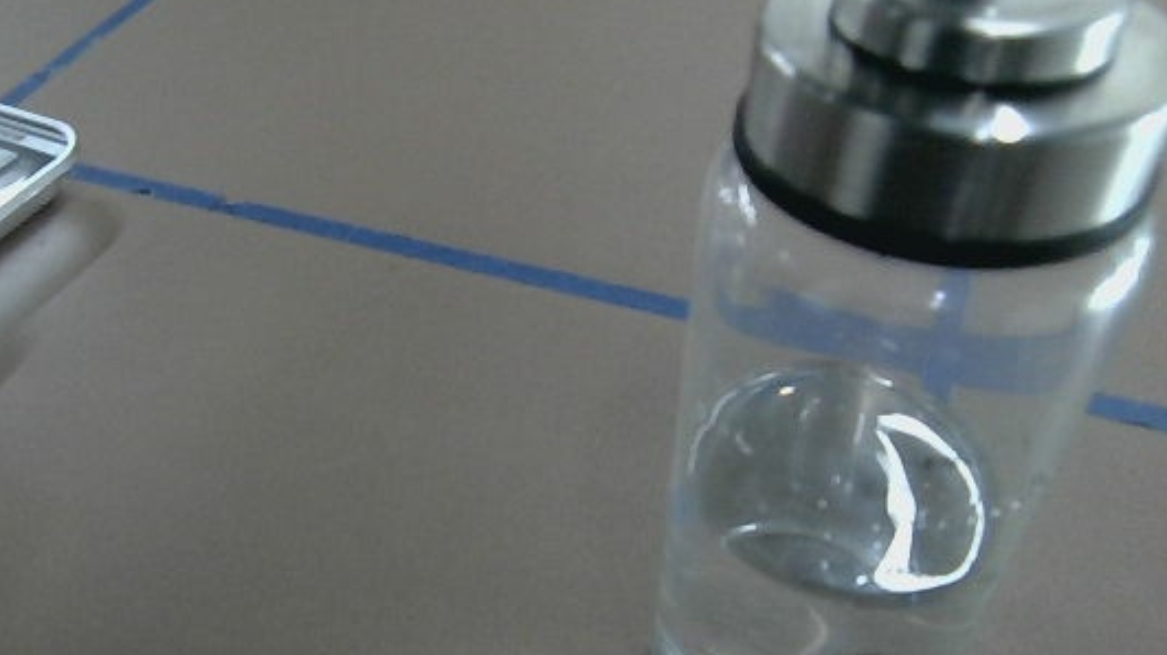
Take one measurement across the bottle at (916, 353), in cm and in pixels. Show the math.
Physical span ≈ 6.0 cm
Opposite edges: (694, 281), (1083, 407)
Span in the image = √((1083 − 694)² + (407 − 281)²) = 409 px
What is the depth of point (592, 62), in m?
0.449
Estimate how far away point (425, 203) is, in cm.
37.9
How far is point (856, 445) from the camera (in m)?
0.145
